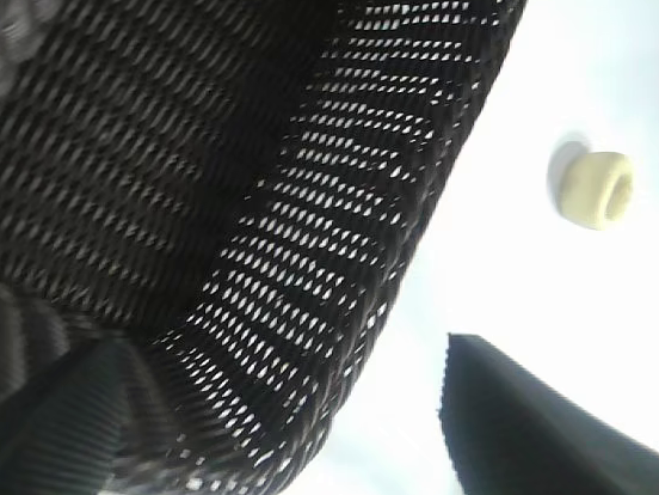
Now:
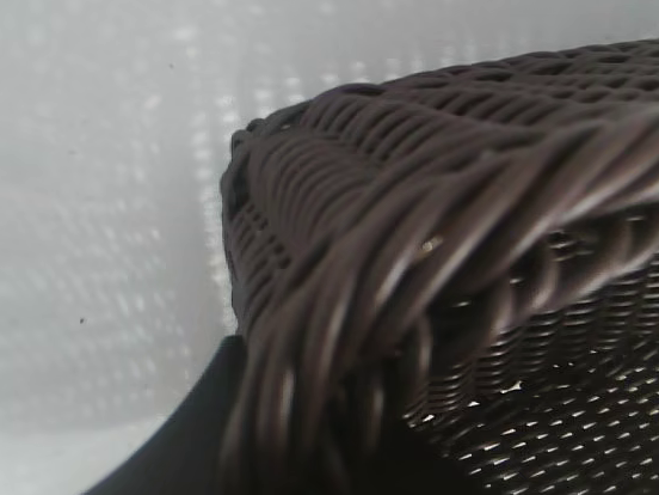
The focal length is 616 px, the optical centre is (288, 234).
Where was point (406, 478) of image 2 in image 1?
on the gripper
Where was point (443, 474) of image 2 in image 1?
on the gripper
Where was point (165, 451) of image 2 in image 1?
on the gripper
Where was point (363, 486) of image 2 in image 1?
on the gripper
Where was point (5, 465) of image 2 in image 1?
out of view
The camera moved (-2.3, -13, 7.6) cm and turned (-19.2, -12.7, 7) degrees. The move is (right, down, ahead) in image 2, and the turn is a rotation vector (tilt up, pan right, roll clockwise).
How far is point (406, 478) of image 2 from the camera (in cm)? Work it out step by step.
In image 1: it moves with the camera, so can't triangulate
Depth ≈ 7.2 cm
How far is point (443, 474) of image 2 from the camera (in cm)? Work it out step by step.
In image 1: it moves with the camera, so can't triangulate
Depth ≈ 7.4 cm
